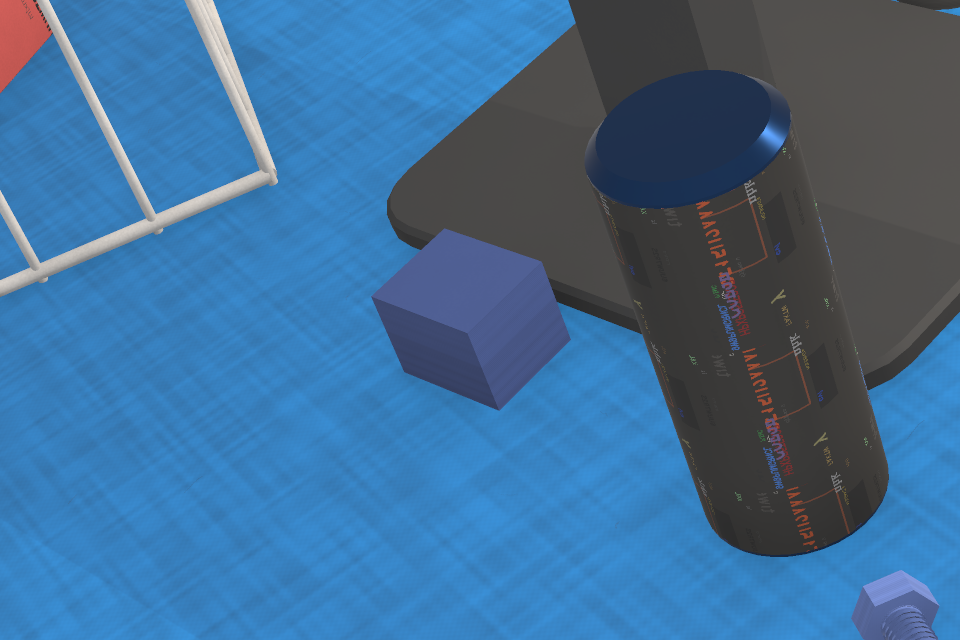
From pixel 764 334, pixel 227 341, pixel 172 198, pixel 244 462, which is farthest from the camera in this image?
pixel 172 198

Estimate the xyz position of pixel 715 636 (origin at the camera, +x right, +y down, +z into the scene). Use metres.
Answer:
(0.064, 0.086, 0.634)

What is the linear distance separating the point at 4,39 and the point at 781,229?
0.497m

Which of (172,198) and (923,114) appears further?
(172,198)

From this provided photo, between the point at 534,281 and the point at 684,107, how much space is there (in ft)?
0.490

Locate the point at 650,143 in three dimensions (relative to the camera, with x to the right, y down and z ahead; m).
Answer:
(0.042, -0.044, 0.580)

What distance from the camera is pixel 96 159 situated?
91.9cm

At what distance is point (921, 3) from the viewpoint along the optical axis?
82.4 centimetres

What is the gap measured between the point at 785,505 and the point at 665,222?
10.1 centimetres

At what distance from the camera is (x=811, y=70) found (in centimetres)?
80.0

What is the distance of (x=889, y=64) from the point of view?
789 millimetres

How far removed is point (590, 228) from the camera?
771mm

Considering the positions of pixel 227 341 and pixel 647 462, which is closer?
pixel 647 462

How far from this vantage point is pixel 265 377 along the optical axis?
781 millimetres

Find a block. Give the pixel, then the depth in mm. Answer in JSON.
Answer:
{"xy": [472, 318], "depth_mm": 716}

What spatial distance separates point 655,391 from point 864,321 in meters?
0.067

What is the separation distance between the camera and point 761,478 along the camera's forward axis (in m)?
0.623

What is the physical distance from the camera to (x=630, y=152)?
580 mm
